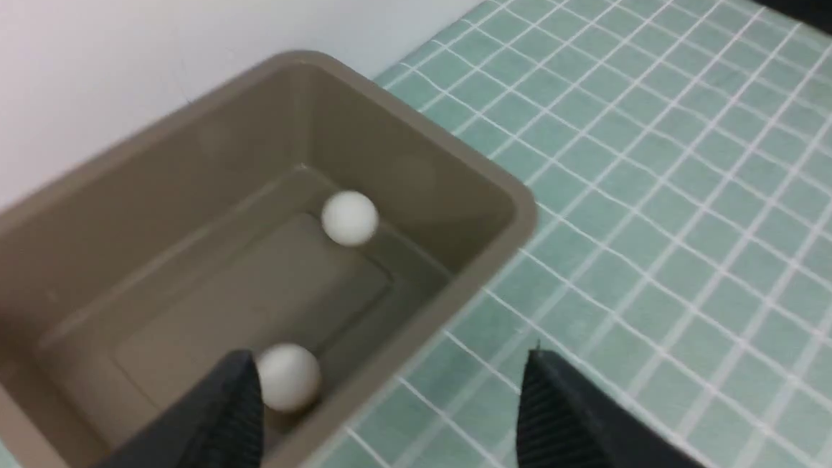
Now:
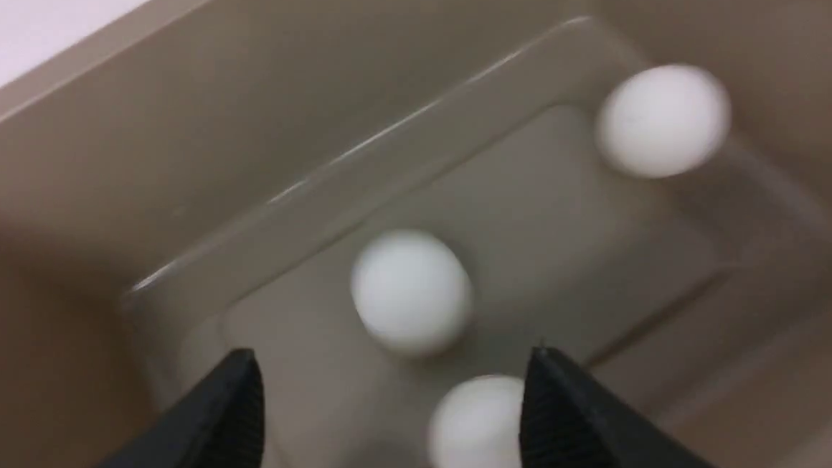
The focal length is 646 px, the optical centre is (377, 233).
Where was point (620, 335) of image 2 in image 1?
[341, 325]
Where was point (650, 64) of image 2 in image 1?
[340, 189]
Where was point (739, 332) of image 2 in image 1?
[394, 315]
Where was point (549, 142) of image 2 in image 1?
[296, 232]
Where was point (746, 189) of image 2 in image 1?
[392, 248]
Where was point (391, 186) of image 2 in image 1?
[210, 263]
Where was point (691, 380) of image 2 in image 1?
[375, 340]
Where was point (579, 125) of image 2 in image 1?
[311, 222]
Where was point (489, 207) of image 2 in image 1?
[268, 269]
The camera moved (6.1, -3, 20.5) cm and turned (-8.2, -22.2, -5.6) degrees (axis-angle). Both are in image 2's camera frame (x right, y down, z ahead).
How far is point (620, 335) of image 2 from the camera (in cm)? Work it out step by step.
Match in image 1: (341, 325)
Lens distortion: small
With the camera's turn undone = (341, 325) rotated by (8.2, 22.2, 5.6) degrees = (594, 242)
Parallax in y = 242 - 335 = -93 px
Pixels from centre = 242 - 233 = 9 px
Depth = (focal length * move down - pixels from centre * move ahead) / parallax = (646 * (-3) - 9 * 20.5) / (-93) = (-1938 - 184.5) / (-93) = -2122.5 / (-93) = 22.8 cm
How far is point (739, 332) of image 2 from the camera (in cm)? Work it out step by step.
Match in image 1: (394, 315)
Lens distortion: small
With the camera's turn undone = (394, 315) rotated by (8.2, 22.2, 5.6) degrees = (655, 239)
Parallax in y = 239 - 332 = -93 px
Pixels from centre = 239 - 233 = 6 px
Depth = (focal length * move down - pixels from centre * move ahead) / parallax = (646 * (-3) - 6 * 20.5) / (-93) = (-1938 - 123) / (-93) = -2061 / (-93) = 22.2 cm
